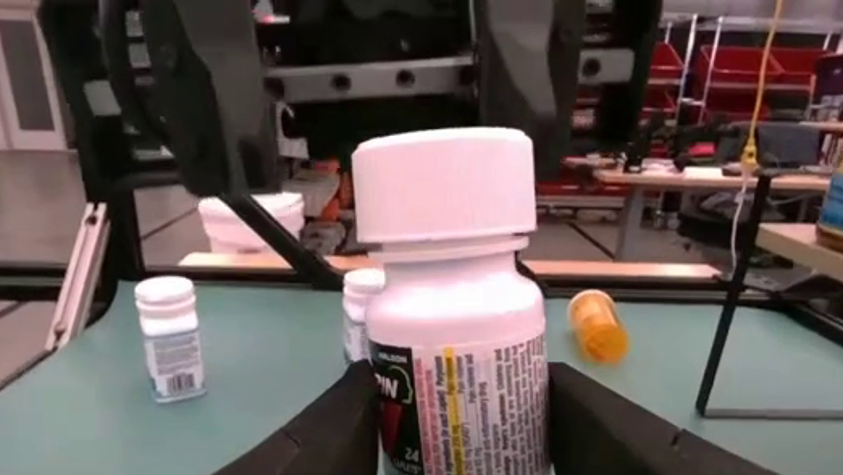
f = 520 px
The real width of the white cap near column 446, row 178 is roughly 18 mm.
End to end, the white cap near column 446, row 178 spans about 32 mm.
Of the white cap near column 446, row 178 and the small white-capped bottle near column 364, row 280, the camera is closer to the white cap.
